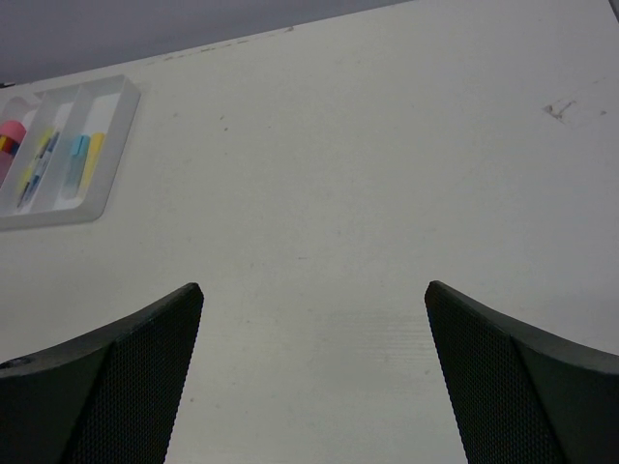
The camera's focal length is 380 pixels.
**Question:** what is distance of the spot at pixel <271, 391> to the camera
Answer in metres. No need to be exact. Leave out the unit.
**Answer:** 0.39

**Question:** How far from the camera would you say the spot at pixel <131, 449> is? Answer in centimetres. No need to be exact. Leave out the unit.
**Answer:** 9

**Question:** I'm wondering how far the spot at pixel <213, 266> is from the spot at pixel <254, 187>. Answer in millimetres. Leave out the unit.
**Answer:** 118

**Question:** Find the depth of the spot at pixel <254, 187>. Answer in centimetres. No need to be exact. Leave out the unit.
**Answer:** 51

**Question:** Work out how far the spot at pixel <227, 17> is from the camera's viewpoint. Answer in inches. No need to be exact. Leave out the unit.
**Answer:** 25

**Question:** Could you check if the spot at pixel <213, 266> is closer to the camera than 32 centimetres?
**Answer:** no

